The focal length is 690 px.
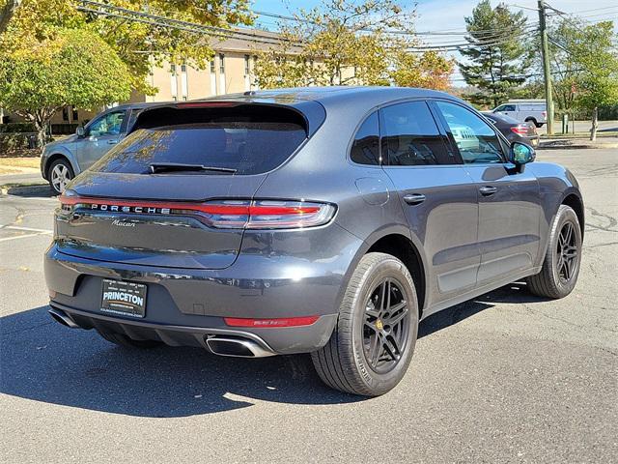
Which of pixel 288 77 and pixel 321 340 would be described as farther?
pixel 288 77

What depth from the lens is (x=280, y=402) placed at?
3906mm

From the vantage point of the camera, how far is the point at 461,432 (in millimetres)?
3447

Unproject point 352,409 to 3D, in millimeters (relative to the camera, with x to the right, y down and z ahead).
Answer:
(241, 972, 3781)

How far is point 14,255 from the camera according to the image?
8.40 meters

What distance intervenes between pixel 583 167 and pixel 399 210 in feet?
53.0

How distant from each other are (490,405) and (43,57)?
20.7m

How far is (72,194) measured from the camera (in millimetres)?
4062

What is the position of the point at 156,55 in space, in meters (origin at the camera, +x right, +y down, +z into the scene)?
(-7.67, -8.89, 34.78)

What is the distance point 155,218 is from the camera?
361 centimetres

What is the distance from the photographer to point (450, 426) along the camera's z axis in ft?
11.5

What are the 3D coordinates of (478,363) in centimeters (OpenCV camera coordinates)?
(109, 85, 443)

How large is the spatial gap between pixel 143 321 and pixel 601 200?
1033 centimetres

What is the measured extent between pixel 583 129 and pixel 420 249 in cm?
4699

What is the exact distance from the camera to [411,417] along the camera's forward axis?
365 cm

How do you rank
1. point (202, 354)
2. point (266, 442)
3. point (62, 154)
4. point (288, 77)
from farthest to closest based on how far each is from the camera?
point (288, 77), point (62, 154), point (202, 354), point (266, 442)

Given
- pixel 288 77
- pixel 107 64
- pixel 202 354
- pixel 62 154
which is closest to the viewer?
pixel 202 354

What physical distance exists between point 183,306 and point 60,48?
20.9 meters

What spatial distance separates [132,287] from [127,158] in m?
0.89

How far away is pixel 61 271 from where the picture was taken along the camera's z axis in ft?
13.1

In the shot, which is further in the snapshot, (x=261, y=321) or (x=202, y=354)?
(x=202, y=354)

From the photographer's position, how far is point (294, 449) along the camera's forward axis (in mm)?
3309
